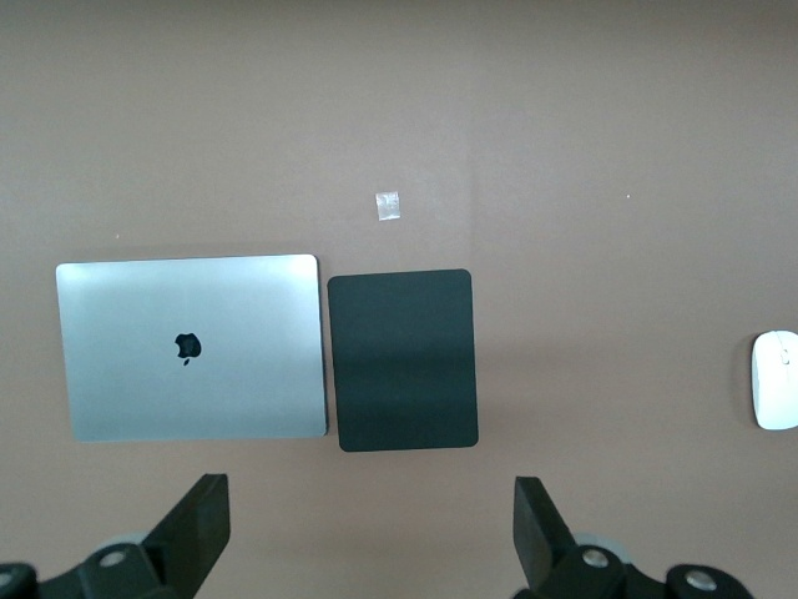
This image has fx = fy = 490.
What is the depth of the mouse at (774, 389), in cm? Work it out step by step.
Real size ≈ 11.2 cm
Edge pixels: (774, 331), (774, 429)
Size in pixels = 429 - 331 = 98 px
Distance from the camera = focal length · real size / size in pixels = 490 · 11.2 / 98 = 56.0 cm
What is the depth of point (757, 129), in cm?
51.4
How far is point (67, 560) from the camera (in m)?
0.592
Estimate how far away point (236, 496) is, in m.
0.576
